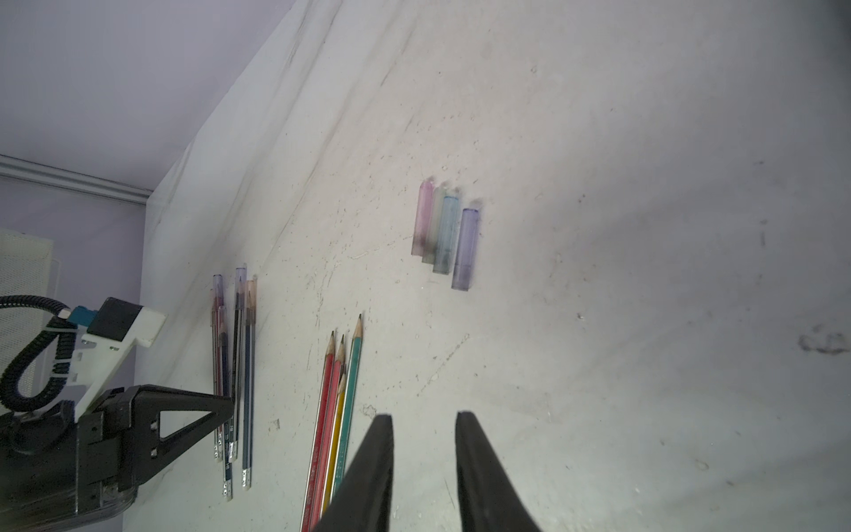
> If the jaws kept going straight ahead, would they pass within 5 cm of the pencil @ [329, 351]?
no
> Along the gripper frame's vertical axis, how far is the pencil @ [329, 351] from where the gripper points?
8 cm down.
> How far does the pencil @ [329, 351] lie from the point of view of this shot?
About 25 cm.
